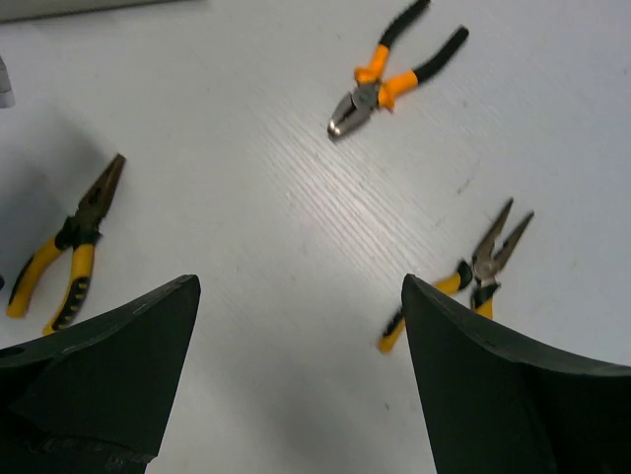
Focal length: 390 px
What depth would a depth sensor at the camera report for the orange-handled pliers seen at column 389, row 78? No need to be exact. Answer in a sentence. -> Looking through the camera, the orange-handled pliers seen at column 389, row 78 are about 324 mm away.
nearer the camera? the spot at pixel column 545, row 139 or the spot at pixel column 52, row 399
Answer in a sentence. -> Of the two, the spot at pixel column 545, row 139 and the spot at pixel column 52, row 399, the one nearest the camera is the spot at pixel column 52, row 399.
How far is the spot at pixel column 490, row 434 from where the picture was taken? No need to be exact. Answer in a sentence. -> By my estimate, the spot at pixel column 490, row 434 is 76 mm from the camera.
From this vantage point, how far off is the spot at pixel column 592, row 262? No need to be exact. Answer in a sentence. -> The distance from the camera to the spot at pixel column 592, row 262 is 302 mm.
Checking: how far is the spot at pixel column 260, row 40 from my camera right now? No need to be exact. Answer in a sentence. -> The distance between the camera and the spot at pixel column 260, row 40 comes out to 338 mm.
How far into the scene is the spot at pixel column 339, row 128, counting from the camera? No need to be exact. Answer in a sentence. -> The spot at pixel column 339, row 128 appears at a camera distance of 319 mm.
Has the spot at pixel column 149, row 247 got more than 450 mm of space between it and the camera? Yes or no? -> no
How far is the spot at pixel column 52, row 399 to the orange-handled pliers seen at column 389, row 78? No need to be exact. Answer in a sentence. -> The straight-line distance between the spot at pixel column 52, row 399 and the orange-handled pliers seen at column 389, row 78 is 325 mm.
